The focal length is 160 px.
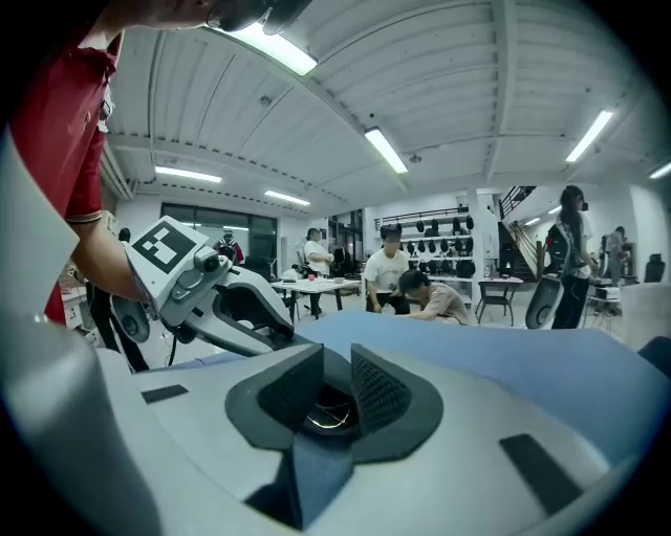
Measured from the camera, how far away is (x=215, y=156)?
2022 millimetres

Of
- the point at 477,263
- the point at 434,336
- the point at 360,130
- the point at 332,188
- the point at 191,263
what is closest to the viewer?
the point at 191,263

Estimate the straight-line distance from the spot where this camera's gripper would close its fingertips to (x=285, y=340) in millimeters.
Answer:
91

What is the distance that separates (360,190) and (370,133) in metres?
2.508

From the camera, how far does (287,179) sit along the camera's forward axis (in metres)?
3.250

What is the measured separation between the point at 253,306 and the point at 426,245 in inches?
141.50

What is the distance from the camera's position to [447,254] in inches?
112.10

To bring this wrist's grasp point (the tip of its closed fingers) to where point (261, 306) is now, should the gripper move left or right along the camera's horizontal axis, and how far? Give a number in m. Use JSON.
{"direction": "left", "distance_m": 0.083}

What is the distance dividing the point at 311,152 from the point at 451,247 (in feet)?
10.632

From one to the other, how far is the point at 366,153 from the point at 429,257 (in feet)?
7.963

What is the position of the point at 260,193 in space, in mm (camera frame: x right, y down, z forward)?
(-2101, -2013, 3885)

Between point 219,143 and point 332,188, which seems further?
point 332,188

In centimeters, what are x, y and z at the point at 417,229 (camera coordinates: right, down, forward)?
(175.8, -78.9, 317.2)

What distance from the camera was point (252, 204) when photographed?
14.248 feet

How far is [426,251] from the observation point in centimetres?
311.3

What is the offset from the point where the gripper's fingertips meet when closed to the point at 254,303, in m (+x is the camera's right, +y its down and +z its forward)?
(-0.096, -0.007, 0.075)

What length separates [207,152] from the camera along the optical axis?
1.899m

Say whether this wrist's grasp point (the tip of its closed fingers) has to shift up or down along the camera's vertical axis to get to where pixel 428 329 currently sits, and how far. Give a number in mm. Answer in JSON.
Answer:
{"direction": "down", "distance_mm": 118}

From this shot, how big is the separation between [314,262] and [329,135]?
6.936 ft

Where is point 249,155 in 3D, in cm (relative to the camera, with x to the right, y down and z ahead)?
(-160.7, -203.0, 232.7)

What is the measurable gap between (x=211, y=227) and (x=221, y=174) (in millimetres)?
1710

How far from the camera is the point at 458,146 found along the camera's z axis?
192.6cm

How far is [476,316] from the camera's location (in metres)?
2.208

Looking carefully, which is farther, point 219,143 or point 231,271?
point 219,143

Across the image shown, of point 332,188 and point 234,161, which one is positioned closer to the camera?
point 234,161

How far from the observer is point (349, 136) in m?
2.095

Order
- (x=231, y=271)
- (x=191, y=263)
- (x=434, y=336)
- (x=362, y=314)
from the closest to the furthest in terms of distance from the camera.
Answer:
(x=191, y=263) < (x=231, y=271) < (x=434, y=336) < (x=362, y=314)
